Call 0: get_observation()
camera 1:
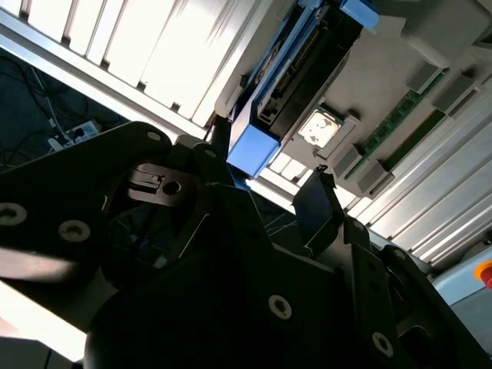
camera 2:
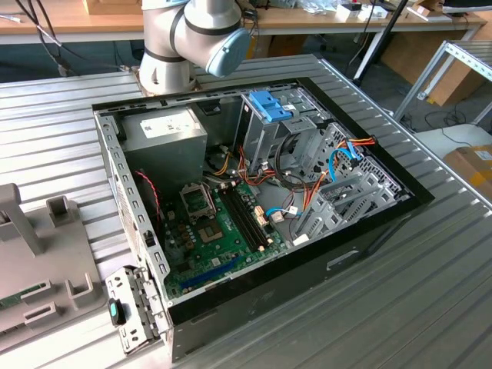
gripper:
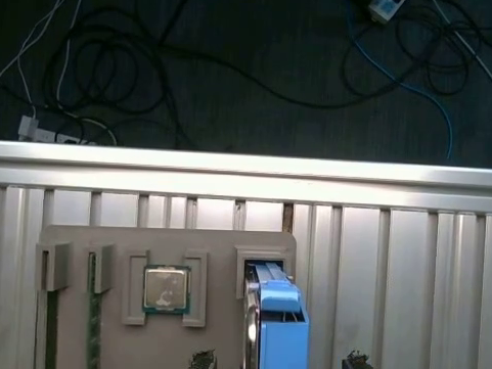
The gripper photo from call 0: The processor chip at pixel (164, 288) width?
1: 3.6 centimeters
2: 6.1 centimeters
1
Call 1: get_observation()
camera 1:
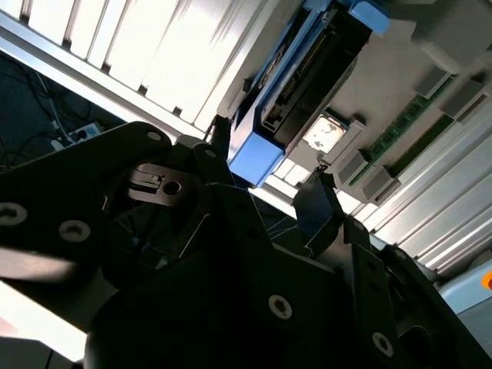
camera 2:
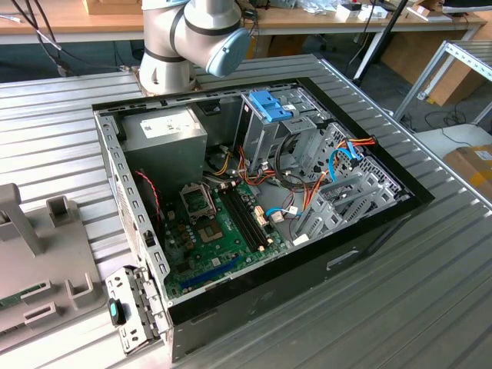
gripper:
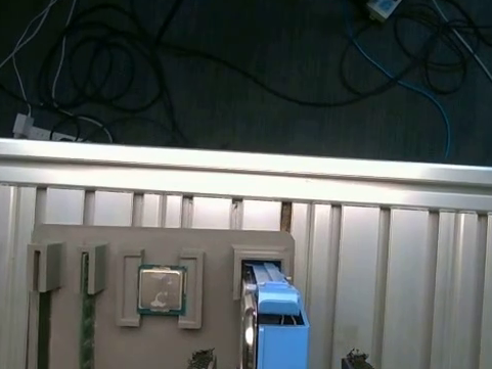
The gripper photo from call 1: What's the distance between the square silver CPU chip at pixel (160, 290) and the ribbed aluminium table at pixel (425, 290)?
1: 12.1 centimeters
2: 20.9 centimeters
2
